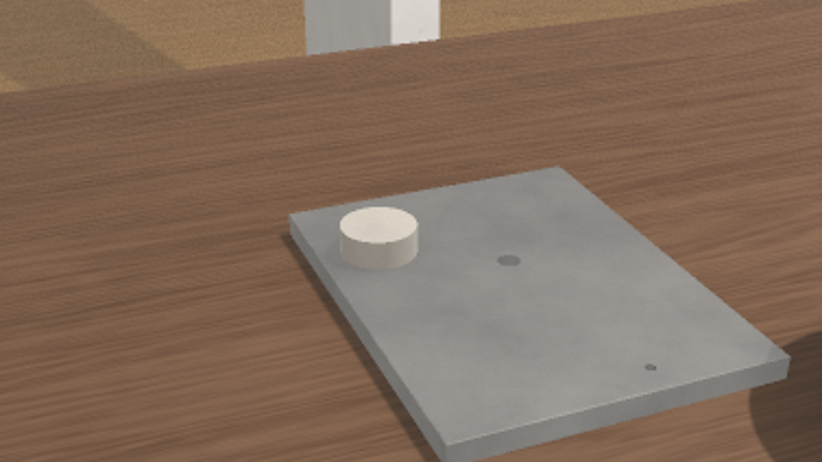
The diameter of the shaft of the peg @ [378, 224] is 36 millimetres.
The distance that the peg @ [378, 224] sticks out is 14 millimetres.
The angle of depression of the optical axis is 28°.
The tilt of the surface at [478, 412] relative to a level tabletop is 0°.
